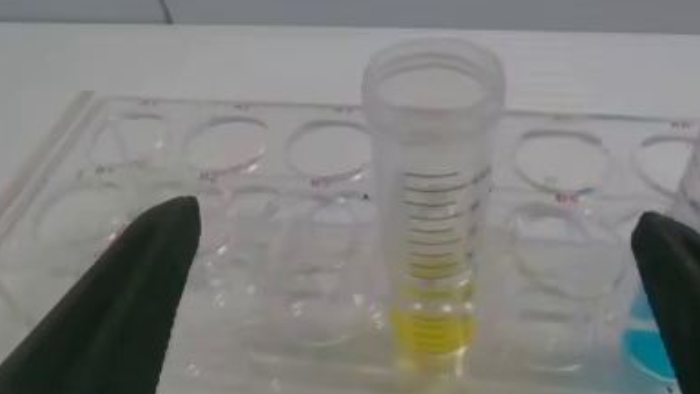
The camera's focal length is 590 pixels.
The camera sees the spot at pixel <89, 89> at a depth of 36.5 centimetres.
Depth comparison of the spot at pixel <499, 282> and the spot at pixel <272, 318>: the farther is the spot at pixel <272, 318>.
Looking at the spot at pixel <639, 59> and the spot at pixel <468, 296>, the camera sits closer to the spot at pixel <468, 296>.
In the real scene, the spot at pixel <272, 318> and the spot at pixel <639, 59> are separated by 26.1 centimetres, point to point.
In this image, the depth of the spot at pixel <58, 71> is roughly 38.3 centimetres.
